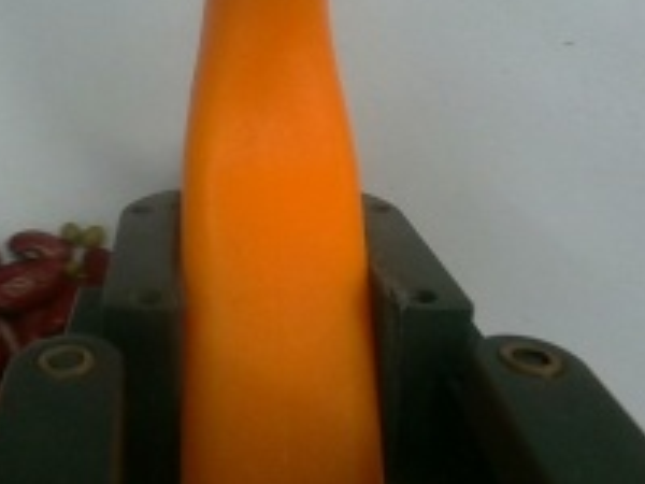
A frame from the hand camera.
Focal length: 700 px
Determine whether the handle at (x=269, y=224) or pixel (x=14, y=172) is closer to the camera.
Answer: The handle at (x=269, y=224)
The handle at (x=269, y=224) from pixel (x=188, y=262), distance, in centimetres?
Answer: Approximately 1.1cm
camera to pixel (x=349, y=372) distance pls
Report lengths in centimetres.
Answer: Approximately 8.1cm
